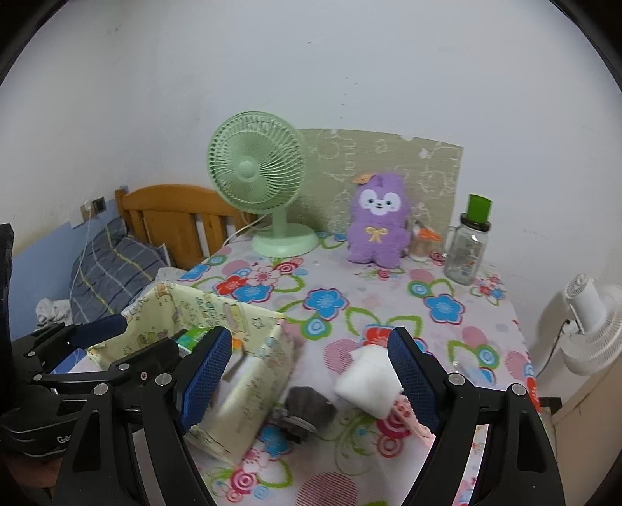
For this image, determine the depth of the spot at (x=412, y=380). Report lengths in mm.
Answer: About 83 millimetres.
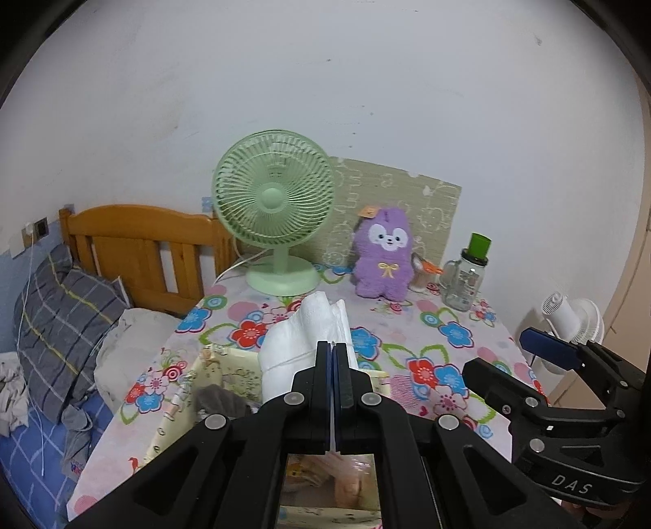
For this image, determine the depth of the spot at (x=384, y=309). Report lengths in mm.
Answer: About 522 millimetres.
